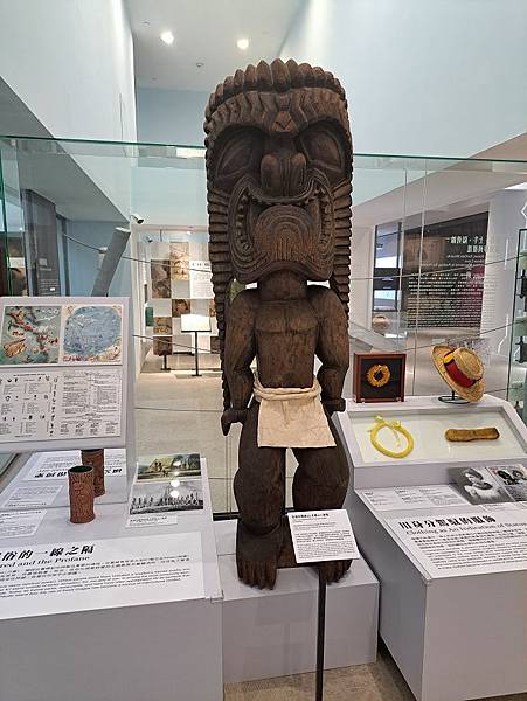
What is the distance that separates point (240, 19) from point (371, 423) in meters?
5.46

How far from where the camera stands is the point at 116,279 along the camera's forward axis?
2766 mm

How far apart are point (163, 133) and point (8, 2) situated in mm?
5962

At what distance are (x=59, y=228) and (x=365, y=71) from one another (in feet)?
10.0

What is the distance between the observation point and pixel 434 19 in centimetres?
319

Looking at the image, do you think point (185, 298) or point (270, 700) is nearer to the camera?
point (270, 700)

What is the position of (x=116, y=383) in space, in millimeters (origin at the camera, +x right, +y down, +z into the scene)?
(-522, 118, 1693)

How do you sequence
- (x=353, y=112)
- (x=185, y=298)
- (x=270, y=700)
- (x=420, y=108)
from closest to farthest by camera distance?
1. (x=270, y=700)
2. (x=185, y=298)
3. (x=420, y=108)
4. (x=353, y=112)

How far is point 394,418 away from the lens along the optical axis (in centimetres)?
207

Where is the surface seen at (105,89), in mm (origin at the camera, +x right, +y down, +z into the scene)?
(-1305, -2160, 3951)

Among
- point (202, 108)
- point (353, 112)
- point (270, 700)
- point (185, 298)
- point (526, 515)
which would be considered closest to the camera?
point (270, 700)

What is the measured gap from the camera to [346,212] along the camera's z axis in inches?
57.2

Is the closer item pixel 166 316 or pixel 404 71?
pixel 166 316

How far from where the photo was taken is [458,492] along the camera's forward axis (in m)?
1.78

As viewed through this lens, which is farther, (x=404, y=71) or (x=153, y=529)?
(x=404, y=71)

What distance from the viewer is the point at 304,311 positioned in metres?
1.42

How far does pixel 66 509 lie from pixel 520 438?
5.94 ft

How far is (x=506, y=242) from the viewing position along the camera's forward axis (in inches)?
104

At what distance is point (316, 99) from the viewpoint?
128cm

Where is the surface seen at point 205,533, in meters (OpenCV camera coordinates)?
(-0.19, 0.59, 1.53)

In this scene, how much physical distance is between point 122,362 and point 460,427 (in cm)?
144

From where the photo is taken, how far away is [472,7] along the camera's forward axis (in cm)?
283

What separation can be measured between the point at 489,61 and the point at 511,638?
2911 mm
